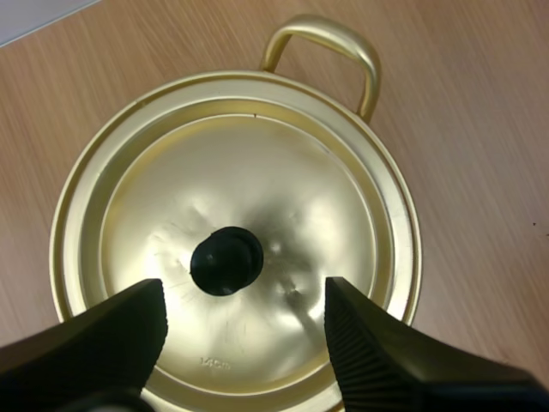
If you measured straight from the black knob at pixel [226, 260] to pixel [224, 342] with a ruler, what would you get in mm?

Approximately 47mm.

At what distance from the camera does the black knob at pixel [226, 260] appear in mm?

Approximately 123mm.

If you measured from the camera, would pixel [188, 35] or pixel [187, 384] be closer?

Pixel [187, 384].

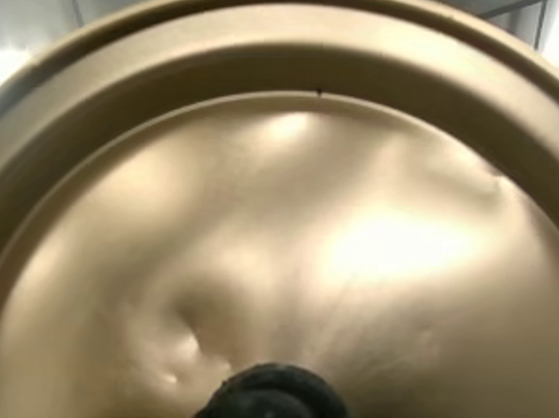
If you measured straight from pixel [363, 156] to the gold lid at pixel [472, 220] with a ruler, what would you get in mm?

Approximately 28mm.

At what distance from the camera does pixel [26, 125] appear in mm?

Approximately 164mm.

